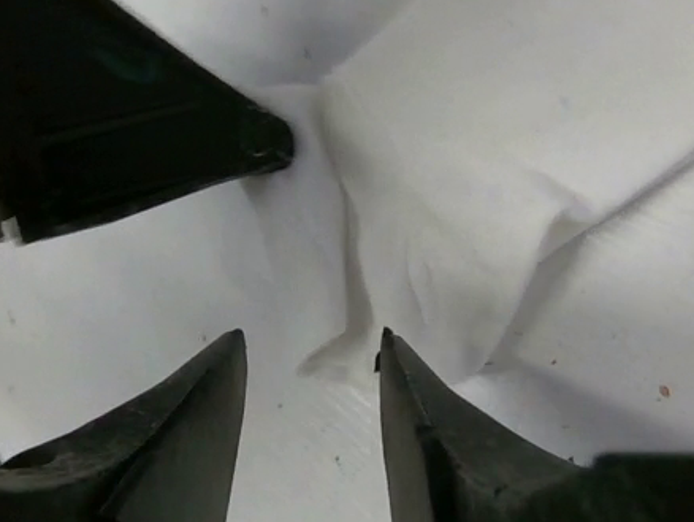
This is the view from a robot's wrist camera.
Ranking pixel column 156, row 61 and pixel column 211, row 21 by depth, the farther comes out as pixel column 211, row 21.
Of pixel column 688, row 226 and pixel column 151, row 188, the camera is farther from pixel column 151, row 188.
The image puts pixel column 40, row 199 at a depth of 15.0cm.
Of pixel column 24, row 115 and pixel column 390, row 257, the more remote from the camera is pixel column 390, row 257.
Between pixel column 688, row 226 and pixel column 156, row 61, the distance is 14.2cm.
